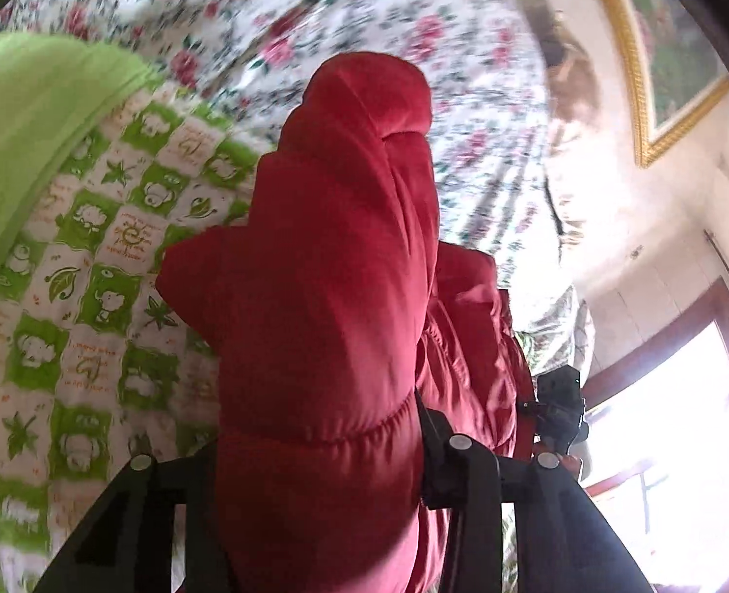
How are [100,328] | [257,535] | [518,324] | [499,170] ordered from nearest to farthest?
[257,535] < [100,328] < [499,170] < [518,324]

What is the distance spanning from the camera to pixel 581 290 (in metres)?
1.30

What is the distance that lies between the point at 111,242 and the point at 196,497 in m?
0.18

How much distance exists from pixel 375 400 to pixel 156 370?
156 mm

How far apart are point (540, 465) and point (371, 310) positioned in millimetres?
68

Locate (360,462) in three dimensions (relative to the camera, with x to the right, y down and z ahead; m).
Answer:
(-0.001, 0.043, 0.070)

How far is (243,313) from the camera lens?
78 mm

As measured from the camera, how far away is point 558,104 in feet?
1.03

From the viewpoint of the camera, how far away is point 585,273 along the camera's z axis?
3.755 feet

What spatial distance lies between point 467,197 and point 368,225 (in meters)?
0.34

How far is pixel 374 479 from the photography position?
69 mm

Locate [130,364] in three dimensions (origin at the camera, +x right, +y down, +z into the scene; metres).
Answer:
(-0.142, 0.041, 0.140)

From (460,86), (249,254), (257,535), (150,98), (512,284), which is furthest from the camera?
(512,284)

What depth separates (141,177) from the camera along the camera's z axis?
0.17m

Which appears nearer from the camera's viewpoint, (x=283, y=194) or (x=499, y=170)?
(x=283, y=194)

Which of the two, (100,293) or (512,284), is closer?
(100,293)

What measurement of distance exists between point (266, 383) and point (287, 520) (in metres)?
0.04

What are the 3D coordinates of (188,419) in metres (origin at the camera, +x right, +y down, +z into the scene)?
(-0.109, 0.076, 0.154)

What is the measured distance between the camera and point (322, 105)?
4.16 inches

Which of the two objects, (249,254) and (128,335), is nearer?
(249,254)

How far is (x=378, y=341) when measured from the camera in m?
0.08

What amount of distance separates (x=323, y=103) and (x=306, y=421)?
0.381 feet

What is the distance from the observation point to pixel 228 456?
64 millimetres
